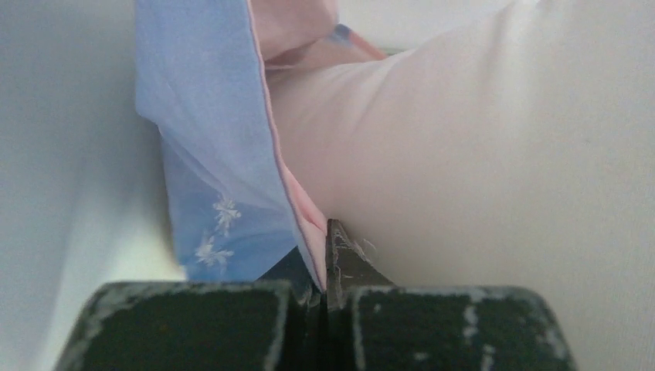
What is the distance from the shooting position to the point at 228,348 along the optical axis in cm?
2.8

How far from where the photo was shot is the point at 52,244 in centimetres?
18.5

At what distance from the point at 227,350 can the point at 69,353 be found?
0.014 metres

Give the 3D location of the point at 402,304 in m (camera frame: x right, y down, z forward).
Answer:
(0.007, 0.011, 0.031)

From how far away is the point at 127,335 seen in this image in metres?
0.029

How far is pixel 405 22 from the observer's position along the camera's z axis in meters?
0.685

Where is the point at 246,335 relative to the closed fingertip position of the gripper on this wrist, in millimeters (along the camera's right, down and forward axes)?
(-5, -4, -120)

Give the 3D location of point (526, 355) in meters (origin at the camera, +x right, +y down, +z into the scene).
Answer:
(0.017, 0.015, 0.028)

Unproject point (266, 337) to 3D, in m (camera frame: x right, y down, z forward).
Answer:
(-0.006, 0.014, 0.030)

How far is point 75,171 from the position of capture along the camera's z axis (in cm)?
19.4

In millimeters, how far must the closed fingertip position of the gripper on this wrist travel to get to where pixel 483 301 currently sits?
120

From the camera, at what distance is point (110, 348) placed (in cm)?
2.8

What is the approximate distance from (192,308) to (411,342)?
0.81 inches

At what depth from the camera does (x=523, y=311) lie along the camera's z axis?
3.0cm

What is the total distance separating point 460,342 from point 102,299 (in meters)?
0.034

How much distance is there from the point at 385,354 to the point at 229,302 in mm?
15

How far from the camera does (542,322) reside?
3.0cm

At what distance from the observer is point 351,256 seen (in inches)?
3.80
